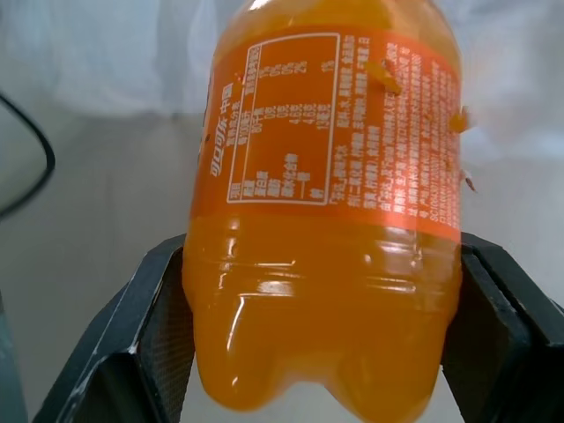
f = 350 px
Query: Distance between the spot at (189, 291) and the spot at (332, 109) please
I need it in metres.
Result: 0.044 m
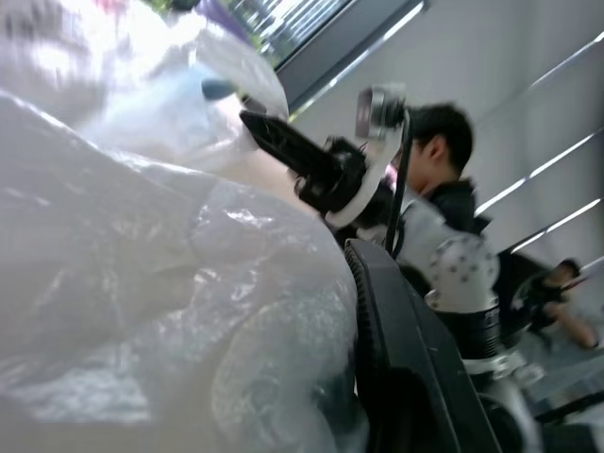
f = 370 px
Query: Distance between the spot at (36, 437) and the spot at (360, 202) please
I need it in metres.
Result: 0.251 m
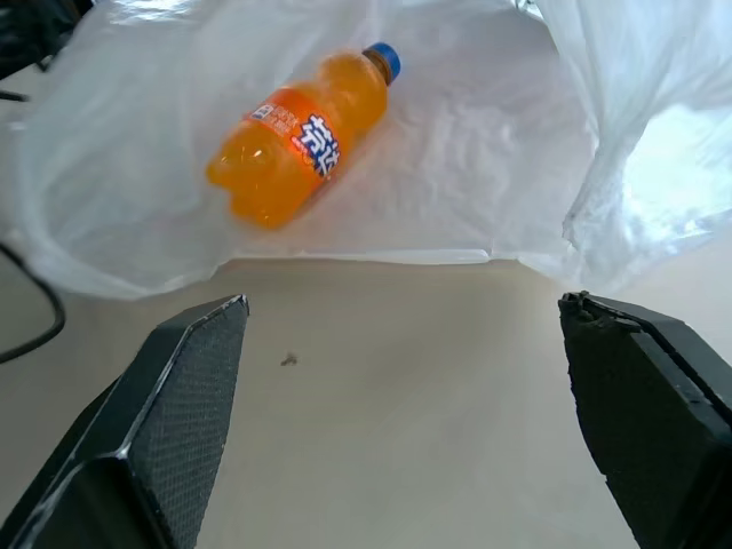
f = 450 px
Query: Distance between the spot at (458, 134) and the spot at (373, 113) please
I need it in metres.
Result: 0.058 m
